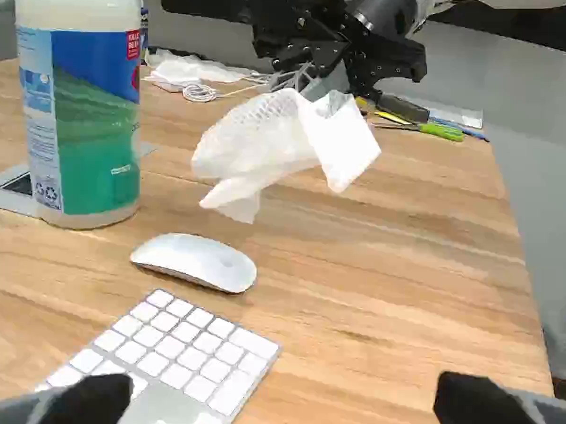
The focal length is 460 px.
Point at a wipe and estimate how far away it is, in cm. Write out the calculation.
Position in the image: (283, 151)
Endpoints: (197, 178), (366, 122)
Size in pixels = sqrt((366 - 197)**2 + (178 - 122)**2) = 178 px
Actual size ~ 12.0 cm
Distance from the camera = focal length * actual size / size in pixels = 460 * 12.0 / 178 = 31.0 cm
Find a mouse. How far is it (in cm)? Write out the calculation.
Position in the image: (195, 262)
Endpoints: (143, 244), (256, 278)
Size in pixels = sqrt((256 - 143)**2 + (278 - 244)**2) = 118 px
Actual size ~ 10.8 cm
Distance from the camera = focal length * actual size / size in pixels = 460 * 10.8 / 118 = 42.1 cm
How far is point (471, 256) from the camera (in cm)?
50.5
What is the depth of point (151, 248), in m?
0.406
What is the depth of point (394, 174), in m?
0.695
